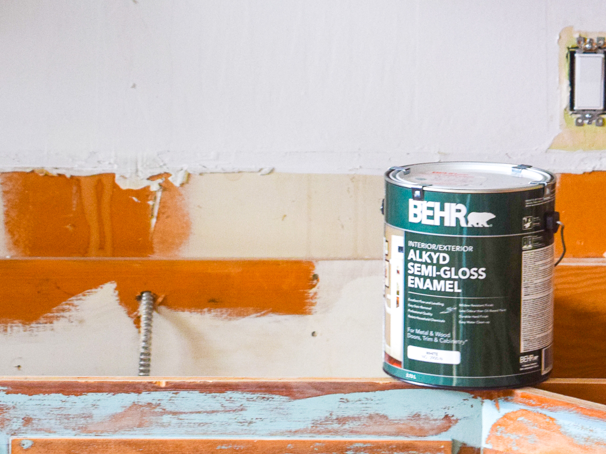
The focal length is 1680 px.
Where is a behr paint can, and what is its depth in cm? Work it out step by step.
Pixel: (469, 273)
Endpoints: (469, 164), (469, 388)
Size in the image = 388 - 164 = 224 px
True size ≈ 20.6 cm
Depth = focal length · true size / size in the image = 1680 · 20.6 / 224 = 154.5 cm
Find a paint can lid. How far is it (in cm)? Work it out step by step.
Pixel: (469, 177)
Endpoints: (385, 176), (554, 177)
Size in the image = √((554 - 385)² + (177 - 176)²) = 169 px
True size ≈ 16.1 cm
Depth = focal length · true size / size in the image = 1680 · 16.1 / 169 = 160.0 cm
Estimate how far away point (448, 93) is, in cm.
205.7
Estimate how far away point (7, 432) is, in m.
1.581
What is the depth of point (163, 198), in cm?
205.8
